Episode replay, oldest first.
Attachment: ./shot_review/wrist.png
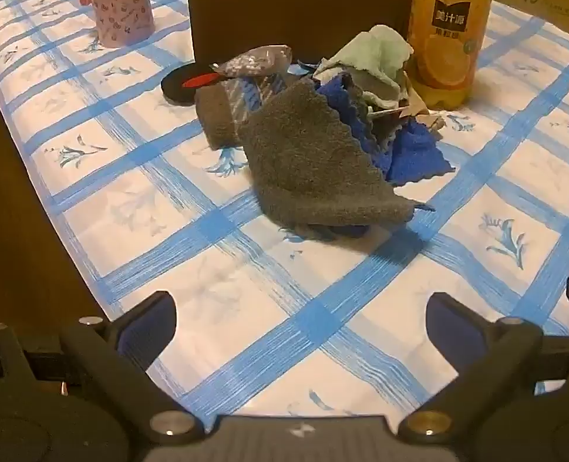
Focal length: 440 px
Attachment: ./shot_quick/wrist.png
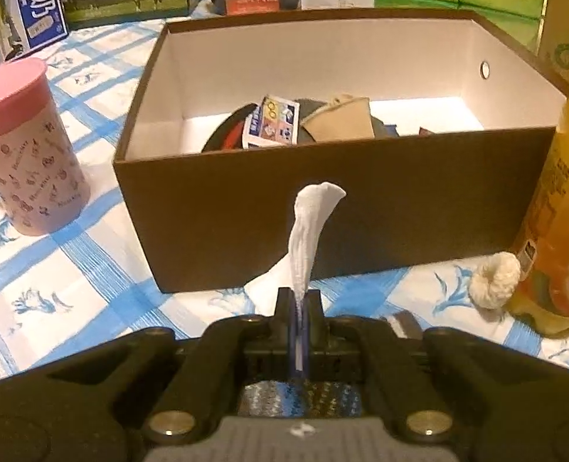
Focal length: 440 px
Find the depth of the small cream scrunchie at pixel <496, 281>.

Roughly 262 mm.

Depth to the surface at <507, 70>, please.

Looks like 373 mm.

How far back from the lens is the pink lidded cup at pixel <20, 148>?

Its depth is about 300 mm.

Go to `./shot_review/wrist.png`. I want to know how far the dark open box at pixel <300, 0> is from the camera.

Its depth is about 441 mm.

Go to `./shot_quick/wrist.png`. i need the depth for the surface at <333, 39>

I'd say 423 mm.

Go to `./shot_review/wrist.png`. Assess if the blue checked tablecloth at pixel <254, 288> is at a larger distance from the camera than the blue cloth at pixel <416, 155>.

No.

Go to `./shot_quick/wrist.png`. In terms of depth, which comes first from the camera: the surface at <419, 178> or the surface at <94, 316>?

The closer one is the surface at <419, 178>.

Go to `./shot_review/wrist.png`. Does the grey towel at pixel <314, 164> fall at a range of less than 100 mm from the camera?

No.

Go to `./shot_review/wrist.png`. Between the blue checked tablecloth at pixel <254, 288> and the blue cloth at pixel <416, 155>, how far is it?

Estimated: 201 mm.

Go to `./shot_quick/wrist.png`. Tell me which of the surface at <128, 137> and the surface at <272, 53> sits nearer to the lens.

It's the surface at <128, 137>.

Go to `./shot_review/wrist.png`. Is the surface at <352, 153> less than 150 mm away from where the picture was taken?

No.

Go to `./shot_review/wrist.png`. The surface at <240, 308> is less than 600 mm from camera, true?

Yes.

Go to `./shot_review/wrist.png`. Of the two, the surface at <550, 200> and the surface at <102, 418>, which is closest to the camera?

That's the surface at <102, 418>.

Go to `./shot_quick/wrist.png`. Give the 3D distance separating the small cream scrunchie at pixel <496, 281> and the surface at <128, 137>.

Around 253 mm.

